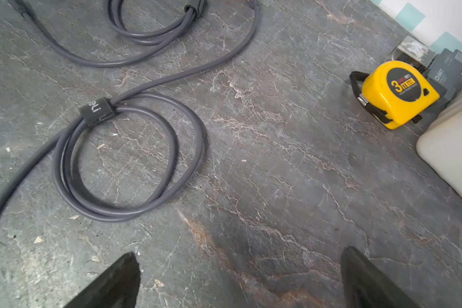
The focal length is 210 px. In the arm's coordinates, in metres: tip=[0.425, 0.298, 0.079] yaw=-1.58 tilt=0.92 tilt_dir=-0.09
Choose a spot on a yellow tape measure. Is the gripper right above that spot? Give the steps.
Yellow tape measure: pixel (398, 93)
Where the gripper would land: (227, 266)
Offset right in the image ≈ 0.149 m
Offset up in the image ≈ 0.132 m
Image right, in the arm's axes = (cos(yaw), sin(yaw)) = (cos(-1.58), sin(-1.58)) = (-0.009, -1.000)
Image up, in the arm's axes = (-sin(yaw), cos(yaw)) = (1.000, -0.009)
Move = offset right * image right + offset up * image up = 0.149 * (-0.009, -1.000) + 0.132 * (1.000, -0.009) = (0.131, -0.150) m
New position = tip + move = (0.425, 0.298) + (0.131, -0.150) = (0.556, 0.148) m
Length of the move = sqrt(0.131^2 + (-0.150)^2) = 0.199 m
Lined up (within 0.02 m)? 0.199 >= 0.02, so no
